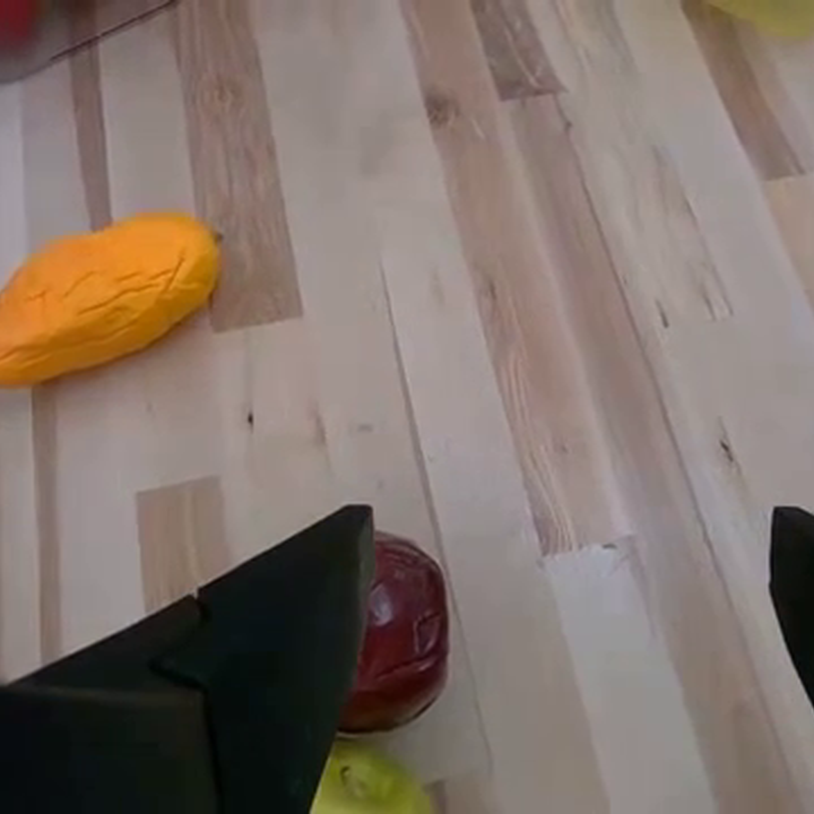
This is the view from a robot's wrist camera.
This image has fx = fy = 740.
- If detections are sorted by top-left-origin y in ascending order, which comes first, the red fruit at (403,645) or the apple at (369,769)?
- The red fruit.
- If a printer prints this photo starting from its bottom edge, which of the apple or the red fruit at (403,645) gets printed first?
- The apple.
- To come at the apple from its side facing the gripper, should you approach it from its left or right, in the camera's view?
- Right.
